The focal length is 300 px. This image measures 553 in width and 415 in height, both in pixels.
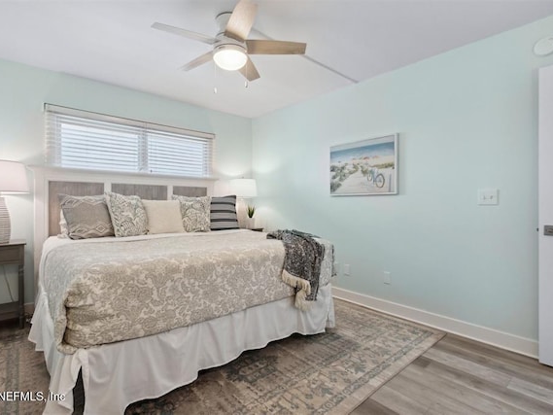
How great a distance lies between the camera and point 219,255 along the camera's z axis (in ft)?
6.04

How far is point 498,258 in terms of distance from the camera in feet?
7.86

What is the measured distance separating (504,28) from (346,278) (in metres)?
2.63

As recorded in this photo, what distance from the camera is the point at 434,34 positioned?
2.38 metres

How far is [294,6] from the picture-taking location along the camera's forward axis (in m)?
2.00

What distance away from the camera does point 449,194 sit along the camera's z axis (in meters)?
2.66

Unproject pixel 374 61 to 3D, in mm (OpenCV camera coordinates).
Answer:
(922, -1375, 2832)

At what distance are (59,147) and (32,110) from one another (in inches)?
15.8

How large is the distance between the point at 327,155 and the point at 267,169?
112cm

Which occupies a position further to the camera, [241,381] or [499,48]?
[499,48]

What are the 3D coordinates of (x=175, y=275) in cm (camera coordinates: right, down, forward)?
(-56, 37, 161)

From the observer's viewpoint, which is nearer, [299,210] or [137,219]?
[137,219]

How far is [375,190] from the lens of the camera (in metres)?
3.16

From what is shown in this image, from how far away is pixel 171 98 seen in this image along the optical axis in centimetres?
375

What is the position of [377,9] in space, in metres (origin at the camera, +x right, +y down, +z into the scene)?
(0.69, -1.35, 2.05)

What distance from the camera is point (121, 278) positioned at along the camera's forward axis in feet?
4.71

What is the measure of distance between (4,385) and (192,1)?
8.66ft

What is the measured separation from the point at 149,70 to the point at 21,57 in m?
1.10

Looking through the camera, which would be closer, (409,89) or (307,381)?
(307,381)

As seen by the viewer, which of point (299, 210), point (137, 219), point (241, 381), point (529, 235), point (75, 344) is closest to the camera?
point (75, 344)

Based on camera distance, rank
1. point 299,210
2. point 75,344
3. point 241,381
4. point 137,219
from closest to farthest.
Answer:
point 75,344, point 241,381, point 137,219, point 299,210

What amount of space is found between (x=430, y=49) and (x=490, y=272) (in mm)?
1934

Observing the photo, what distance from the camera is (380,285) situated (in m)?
3.14
